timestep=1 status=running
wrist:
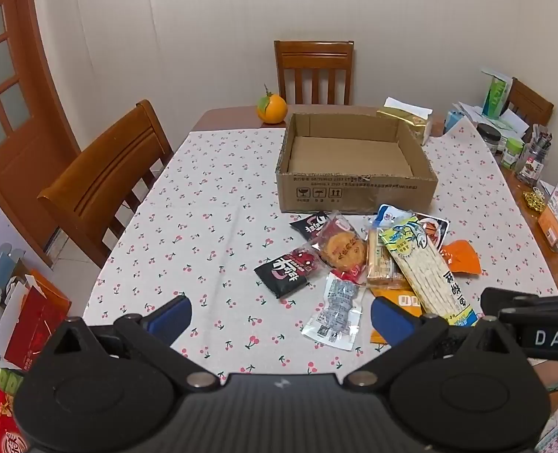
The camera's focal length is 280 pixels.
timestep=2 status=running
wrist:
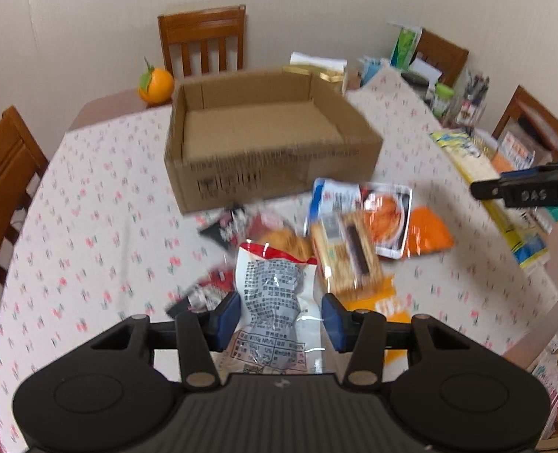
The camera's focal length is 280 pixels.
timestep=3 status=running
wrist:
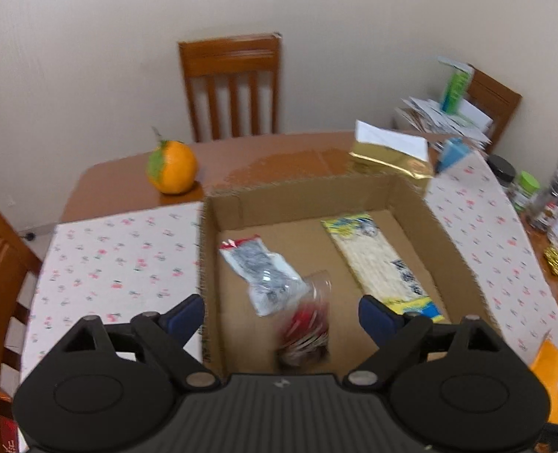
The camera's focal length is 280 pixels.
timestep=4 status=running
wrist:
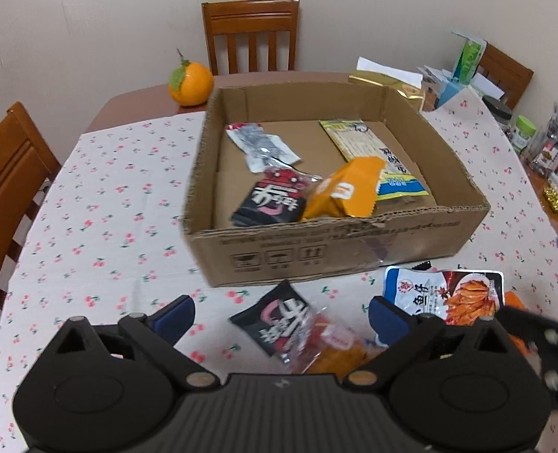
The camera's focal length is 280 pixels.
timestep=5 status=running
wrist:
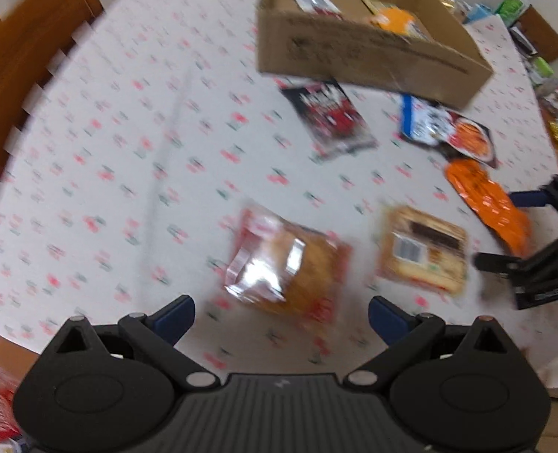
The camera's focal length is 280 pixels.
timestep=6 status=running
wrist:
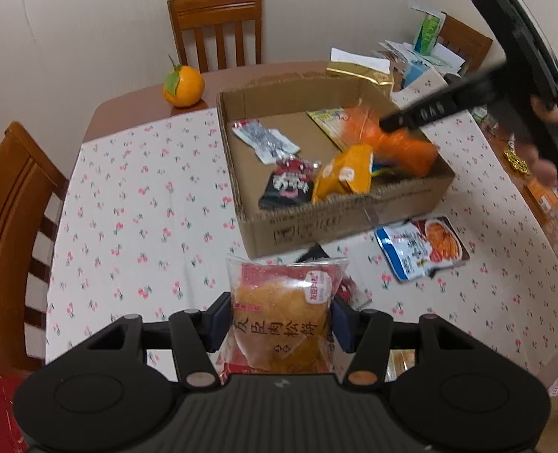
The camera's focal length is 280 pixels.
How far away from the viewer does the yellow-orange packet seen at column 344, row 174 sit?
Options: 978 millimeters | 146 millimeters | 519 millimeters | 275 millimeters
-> 275 millimeters
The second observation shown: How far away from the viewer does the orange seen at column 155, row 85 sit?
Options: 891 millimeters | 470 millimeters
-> 470 millimeters
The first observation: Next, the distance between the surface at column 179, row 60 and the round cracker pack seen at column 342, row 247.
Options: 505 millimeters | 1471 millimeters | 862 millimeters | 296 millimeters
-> 1471 millimeters
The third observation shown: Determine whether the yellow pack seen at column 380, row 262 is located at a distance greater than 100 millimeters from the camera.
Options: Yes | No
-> Yes
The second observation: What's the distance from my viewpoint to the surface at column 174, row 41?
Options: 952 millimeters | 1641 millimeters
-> 952 millimeters
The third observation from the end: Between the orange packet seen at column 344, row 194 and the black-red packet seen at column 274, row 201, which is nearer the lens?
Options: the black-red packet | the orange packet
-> the orange packet
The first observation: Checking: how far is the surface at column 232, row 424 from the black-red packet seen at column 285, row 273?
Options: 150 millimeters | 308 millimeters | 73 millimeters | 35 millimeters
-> 308 millimeters
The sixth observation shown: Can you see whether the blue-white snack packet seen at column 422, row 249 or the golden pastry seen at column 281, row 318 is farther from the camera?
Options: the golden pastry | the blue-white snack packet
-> the blue-white snack packet
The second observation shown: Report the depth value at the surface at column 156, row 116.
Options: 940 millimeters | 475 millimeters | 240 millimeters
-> 475 millimeters
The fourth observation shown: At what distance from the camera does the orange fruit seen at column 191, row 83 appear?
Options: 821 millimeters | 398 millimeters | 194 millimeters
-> 398 millimeters
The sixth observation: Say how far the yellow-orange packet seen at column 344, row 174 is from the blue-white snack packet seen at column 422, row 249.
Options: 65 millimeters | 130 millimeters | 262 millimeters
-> 130 millimeters
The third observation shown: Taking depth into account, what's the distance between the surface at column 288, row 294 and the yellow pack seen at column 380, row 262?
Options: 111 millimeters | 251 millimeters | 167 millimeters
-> 111 millimeters
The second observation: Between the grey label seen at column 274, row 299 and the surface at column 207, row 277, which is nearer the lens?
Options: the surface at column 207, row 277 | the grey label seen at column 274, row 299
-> the grey label seen at column 274, row 299
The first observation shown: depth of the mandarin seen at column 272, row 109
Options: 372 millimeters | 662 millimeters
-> 662 millimeters
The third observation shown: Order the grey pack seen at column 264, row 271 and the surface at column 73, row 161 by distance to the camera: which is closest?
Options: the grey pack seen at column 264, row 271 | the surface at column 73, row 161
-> the grey pack seen at column 264, row 271
